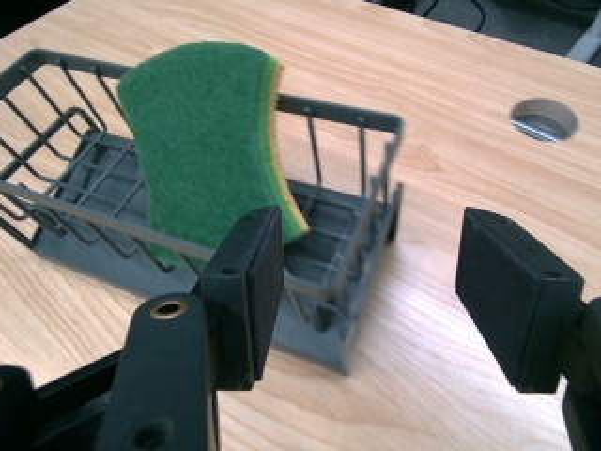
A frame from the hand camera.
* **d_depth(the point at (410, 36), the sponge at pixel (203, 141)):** 20.2 cm
